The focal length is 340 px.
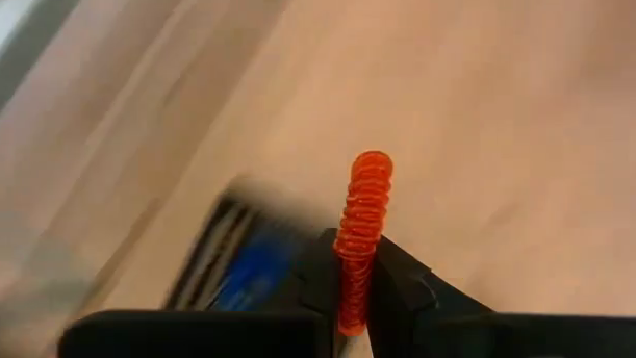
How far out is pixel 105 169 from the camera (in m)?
0.288

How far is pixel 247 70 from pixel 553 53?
0.261 m

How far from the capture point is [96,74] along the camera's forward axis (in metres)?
0.309

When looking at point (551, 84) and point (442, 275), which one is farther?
point (551, 84)

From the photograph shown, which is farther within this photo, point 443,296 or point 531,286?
point 531,286

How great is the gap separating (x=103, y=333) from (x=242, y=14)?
0.328 meters

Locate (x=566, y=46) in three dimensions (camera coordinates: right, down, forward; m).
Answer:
(0.209, -0.111, 0.283)

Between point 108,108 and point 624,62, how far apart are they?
440mm

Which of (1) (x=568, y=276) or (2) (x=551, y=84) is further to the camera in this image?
(2) (x=551, y=84)

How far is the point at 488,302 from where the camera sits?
0.245m

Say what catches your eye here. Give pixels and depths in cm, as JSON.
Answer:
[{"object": "red loop clip", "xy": [362, 224], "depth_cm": 8.5}]

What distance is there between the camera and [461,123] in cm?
27.5

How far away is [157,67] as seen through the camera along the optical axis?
0.306 m

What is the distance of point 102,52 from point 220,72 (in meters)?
0.118

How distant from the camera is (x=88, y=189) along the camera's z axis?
28.5cm

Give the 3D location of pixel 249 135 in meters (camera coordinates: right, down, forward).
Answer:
(-0.058, -0.036, 0.286)

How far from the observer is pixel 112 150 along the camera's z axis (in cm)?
29.1

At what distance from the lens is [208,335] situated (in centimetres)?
3.5
